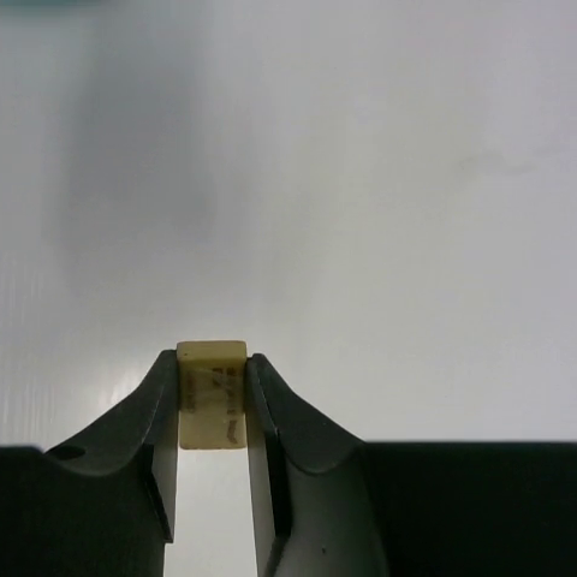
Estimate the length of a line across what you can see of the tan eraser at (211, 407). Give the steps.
Real span ≈ 3.3 cm
Edge pixels: (211, 341), (211, 448)
Span in pixels = 448 - 341 = 107 px
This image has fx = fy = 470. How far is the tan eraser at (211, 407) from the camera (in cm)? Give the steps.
Distance from the camera = focal length · real span / span in pixels = 470 · 3.3 / 107 = 14.5 cm
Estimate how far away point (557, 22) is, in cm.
27.3
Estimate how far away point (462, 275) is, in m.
0.289
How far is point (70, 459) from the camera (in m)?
0.069
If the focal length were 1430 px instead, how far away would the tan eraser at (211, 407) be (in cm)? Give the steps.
Distance from the camera = focal length · real span / span in pixels = 1430 · 3.3 / 107 = 44.1 cm
